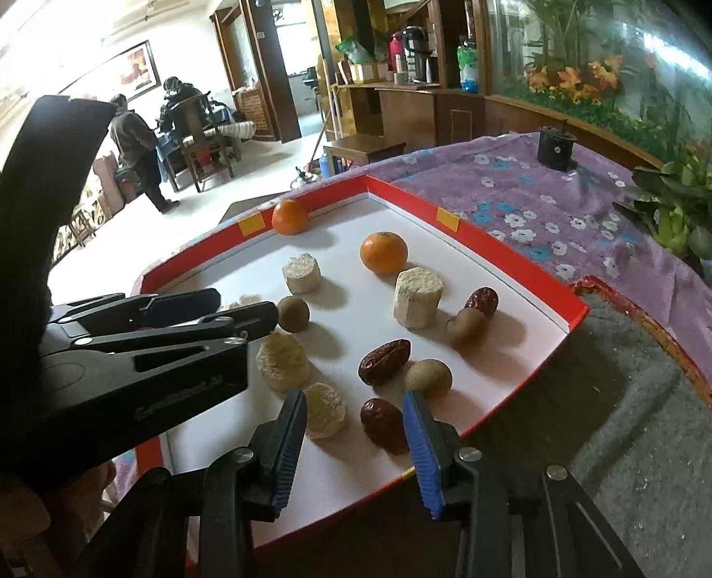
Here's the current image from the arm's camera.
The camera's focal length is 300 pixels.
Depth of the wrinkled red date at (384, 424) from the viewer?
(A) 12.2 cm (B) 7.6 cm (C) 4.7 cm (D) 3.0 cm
A
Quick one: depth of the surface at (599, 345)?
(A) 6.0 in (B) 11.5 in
A
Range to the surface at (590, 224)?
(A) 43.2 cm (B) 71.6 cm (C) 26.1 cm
C
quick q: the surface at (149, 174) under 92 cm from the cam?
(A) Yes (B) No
B
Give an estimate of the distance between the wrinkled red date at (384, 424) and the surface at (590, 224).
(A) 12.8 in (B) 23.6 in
A
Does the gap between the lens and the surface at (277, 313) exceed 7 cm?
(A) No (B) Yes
B
